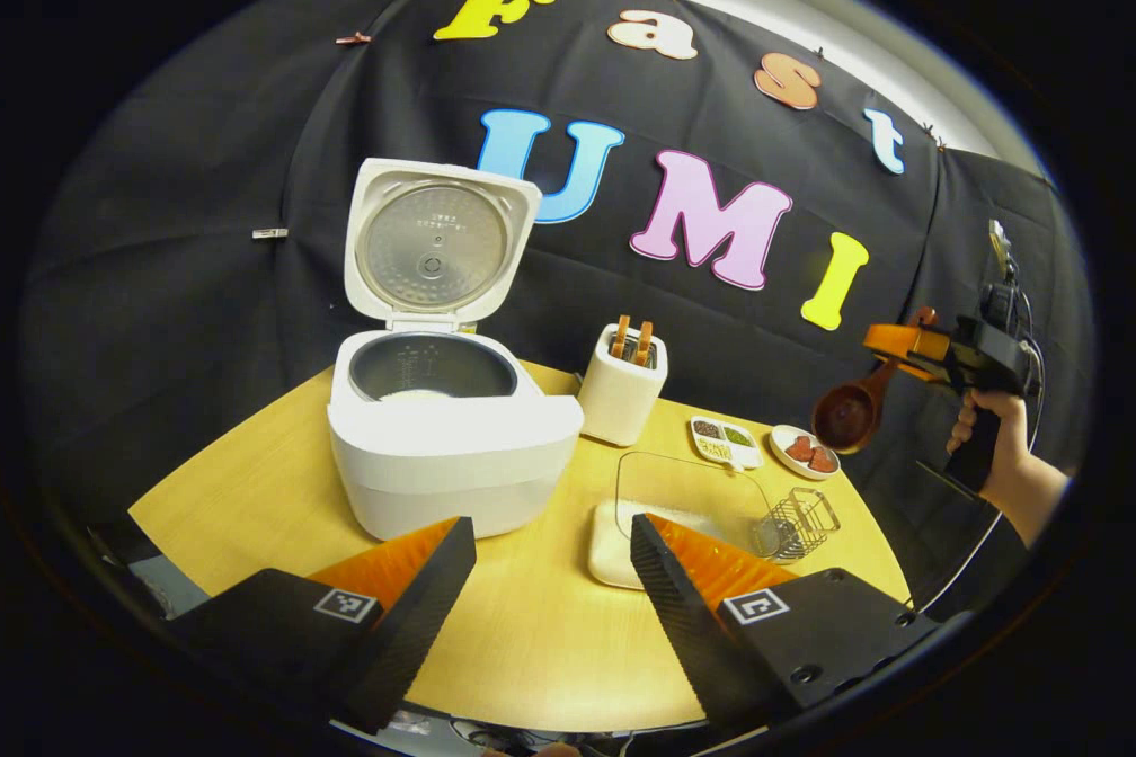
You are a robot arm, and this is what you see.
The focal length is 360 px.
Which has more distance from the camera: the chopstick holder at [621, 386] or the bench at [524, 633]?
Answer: The chopstick holder, I'd say.
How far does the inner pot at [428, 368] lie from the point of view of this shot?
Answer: About 51.4 centimeters from the camera.
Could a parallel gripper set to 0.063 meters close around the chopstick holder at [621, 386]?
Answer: no
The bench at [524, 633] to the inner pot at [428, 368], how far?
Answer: 41.8 centimeters or so.
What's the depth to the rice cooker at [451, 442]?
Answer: I'd estimate 25.3 centimeters.
